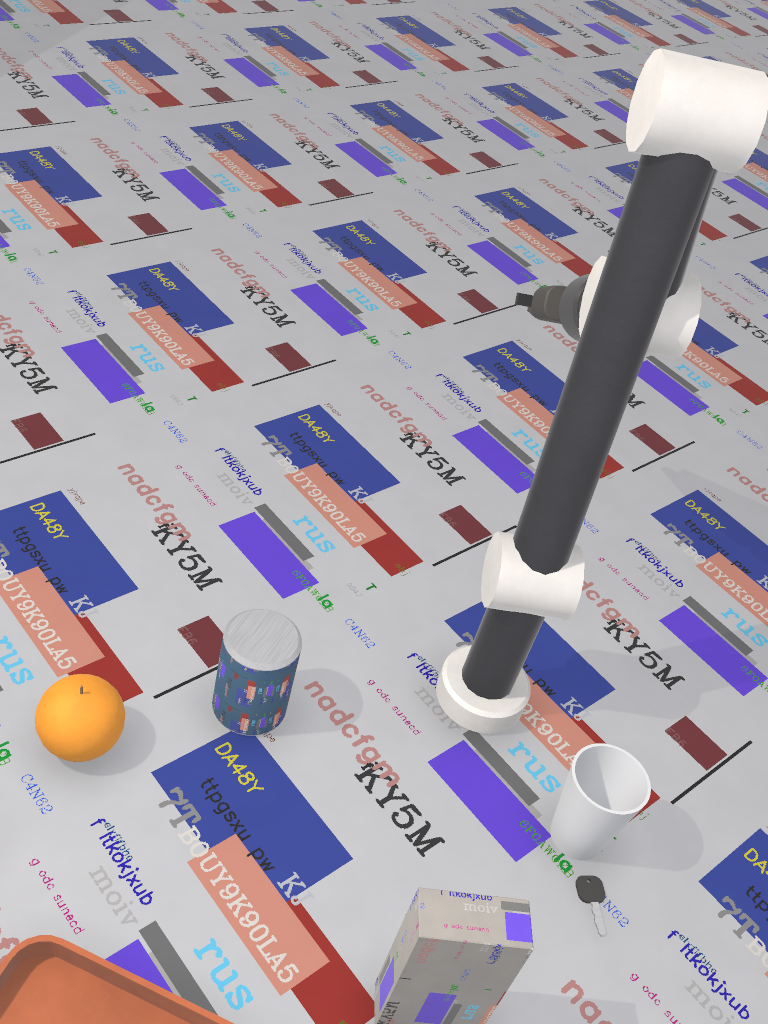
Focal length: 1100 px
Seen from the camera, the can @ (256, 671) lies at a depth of 100.5 centimetres.
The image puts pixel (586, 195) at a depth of 213.5 centimetres.
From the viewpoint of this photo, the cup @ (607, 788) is 105.6 centimetres away.
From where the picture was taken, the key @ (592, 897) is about 102.2 centimetres away.
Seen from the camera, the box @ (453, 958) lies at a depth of 81.0 centimetres.
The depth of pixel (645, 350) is 89.6 centimetres.
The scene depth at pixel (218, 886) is 95.8 centimetres.
